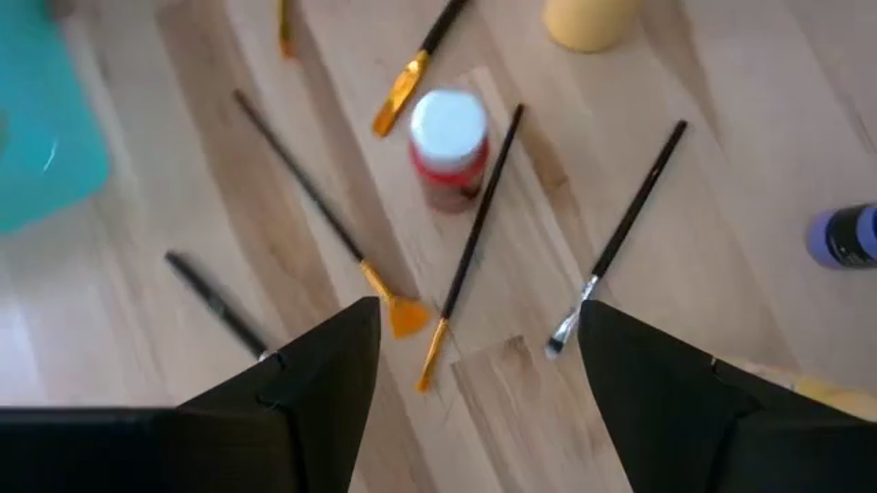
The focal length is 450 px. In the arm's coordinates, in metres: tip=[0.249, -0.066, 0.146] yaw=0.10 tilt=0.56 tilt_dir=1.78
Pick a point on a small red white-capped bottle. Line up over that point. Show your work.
Small red white-capped bottle: at (450, 137)
Spot straight below the gripper: (478, 337)
Offset right in the picture ≈ -0.009 m
Offset up in the picture ≈ 0.069 m
Picture right, in the arm's axes = (cos(yaw), sin(yaw)) = (cos(0.10), sin(0.10)) = (0.995, 0.100)
Picture up, in the arm's axes = (-sin(yaw), cos(yaw)) = (-0.100, 0.995)
Move = offset right × picture right + offset up × picture up = -0.009 × (0.995, 0.100) + 0.069 × (-0.100, 0.995) = (-0.016, 0.068) m
Target = tip + move = (0.249, -0.066) + (-0.016, 0.068) = (0.233, 0.002) m
Distance to move = √((-0.016)² + 0.068²) = 0.070 m
Lined up already (within 0.02 m)? 0.070 ≥ 0.02, so no
